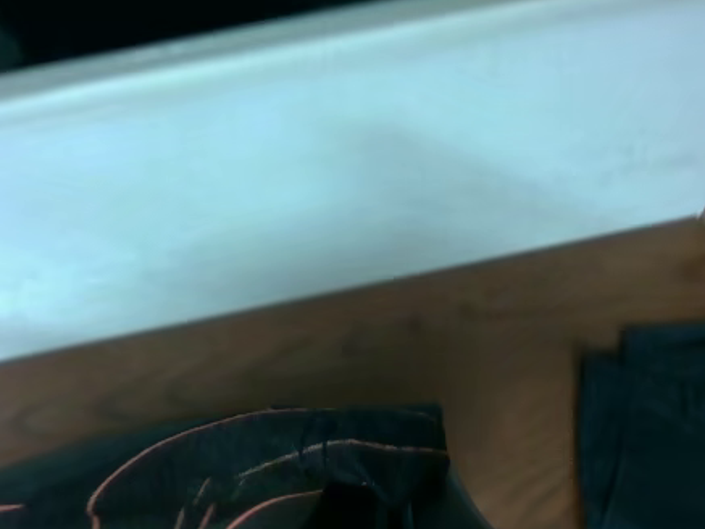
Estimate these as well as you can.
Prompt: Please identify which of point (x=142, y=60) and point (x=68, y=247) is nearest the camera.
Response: point (x=142, y=60)

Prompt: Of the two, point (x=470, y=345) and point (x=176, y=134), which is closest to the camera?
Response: point (x=176, y=134)

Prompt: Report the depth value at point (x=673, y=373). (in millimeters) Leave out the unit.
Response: 589

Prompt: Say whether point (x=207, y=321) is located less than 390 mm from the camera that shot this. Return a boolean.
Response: false

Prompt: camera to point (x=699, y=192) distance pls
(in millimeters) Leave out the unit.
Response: 702

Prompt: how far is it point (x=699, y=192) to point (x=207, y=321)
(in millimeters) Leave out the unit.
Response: 725

